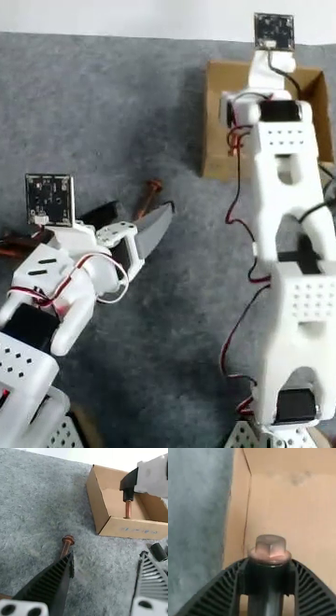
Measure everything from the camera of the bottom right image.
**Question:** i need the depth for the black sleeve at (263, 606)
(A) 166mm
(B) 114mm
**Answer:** B

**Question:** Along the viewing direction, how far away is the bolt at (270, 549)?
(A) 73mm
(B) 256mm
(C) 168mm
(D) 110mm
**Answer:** D

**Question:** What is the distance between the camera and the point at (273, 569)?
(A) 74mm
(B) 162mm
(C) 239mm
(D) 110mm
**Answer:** D

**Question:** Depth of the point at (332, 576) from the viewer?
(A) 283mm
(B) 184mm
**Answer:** B

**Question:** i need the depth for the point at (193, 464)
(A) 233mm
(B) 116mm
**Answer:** A

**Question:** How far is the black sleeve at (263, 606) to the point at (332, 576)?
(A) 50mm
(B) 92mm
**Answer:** B

